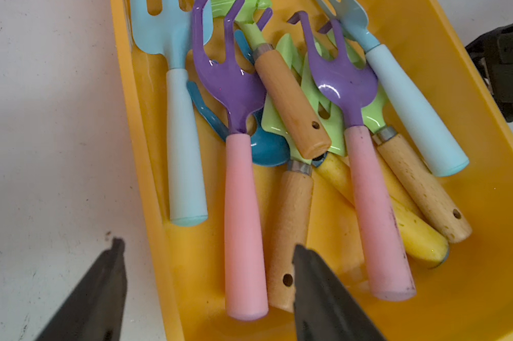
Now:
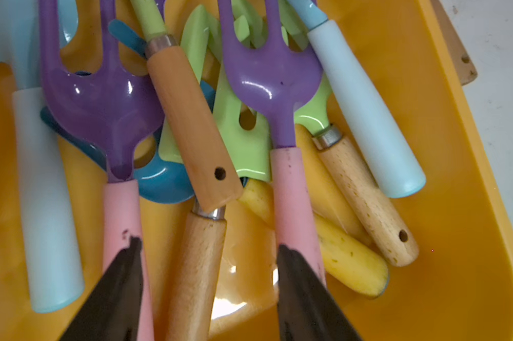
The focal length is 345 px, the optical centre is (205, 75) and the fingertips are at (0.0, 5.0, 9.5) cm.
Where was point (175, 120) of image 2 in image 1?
[276, 94]
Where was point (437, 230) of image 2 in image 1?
[485, 216]
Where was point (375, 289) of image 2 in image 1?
[438, 254]
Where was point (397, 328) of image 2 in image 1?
[457, 295]
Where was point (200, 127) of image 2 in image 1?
[297, 99]
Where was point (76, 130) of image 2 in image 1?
[210, 97]
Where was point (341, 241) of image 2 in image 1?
[405, 210]
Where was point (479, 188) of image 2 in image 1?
out of view
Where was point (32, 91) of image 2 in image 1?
[181, 71]
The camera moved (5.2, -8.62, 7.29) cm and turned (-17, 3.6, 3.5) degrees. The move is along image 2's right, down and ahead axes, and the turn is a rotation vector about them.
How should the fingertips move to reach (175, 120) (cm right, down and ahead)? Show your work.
Same point in image 1: (276, 94)
Lens distortion: small
Without the rotation = (276, 94) rotated by (17, -3.6, -3.5) degrees = (253, -14)
Parallax in y = -14 − 120 = -134 px
Pixels from centre = -14 − 75 = -89 px
Depth = (focal length × move down − pixels from centre × move ahead) / parallax = (345 × (-8.62) − (-89) × 7.29) / (-134) = (-2973.9 − (-648.81)) / (-134) = -2325.09 / (-134) = 17.4 cm
Right of the camera ≈ -1.5 cm
Down from the camera ≈ 2.1 cm
From the fingertips = (right, down, depth) − fingertips = (-1.5, 2.1, 17.4) − (0.0, 5.0, 9.5) = (-1.5, -2.9, 7.9) cm
Between the fingers? no
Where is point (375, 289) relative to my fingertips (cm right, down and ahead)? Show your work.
Same point in image 1: (438, 254)
Lens distortion: small
Without the rotation = (438, 254) rotated by (17, -3.6, -3.5) degrees = (395, 123)
Parallax in y = 123 − 289 = -166 px
Pixels from centre = 123 − 75 = 48 px
Depth = (focal length × move down − pixels from centre × move ahead) / parallax = (345 × (-8.62) − 48 × 7.29) / (-166) = (-2973.9 − 349.92) / (-166) = -3323.82 / (-166) = 20.0 cm
Right of the camera ≈ 9.8 cm
Down from the camera ≈ 11.6 cm
From the fingertips = (right, down, depth) − fingertips = (9.8, 11.6, 20.0) − (0.0, 5.0, 9.5) = (9.8, 6.6, 10.5) cm
Between the fingers? no
